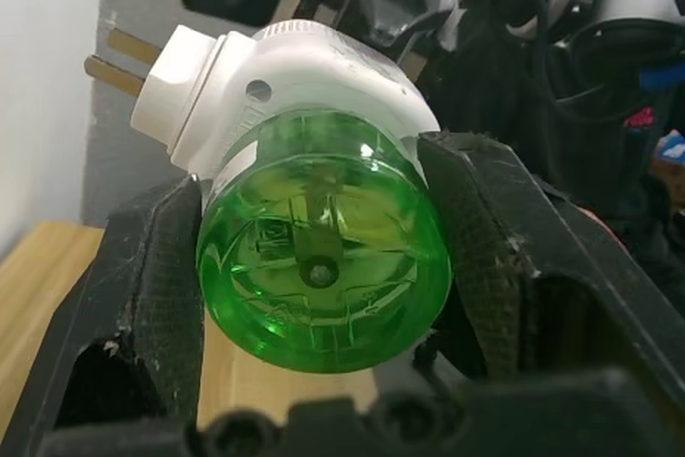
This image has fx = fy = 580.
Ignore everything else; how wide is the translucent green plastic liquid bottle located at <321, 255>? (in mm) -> 39 millimeters
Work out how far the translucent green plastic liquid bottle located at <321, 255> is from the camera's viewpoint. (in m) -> 0.094 meters
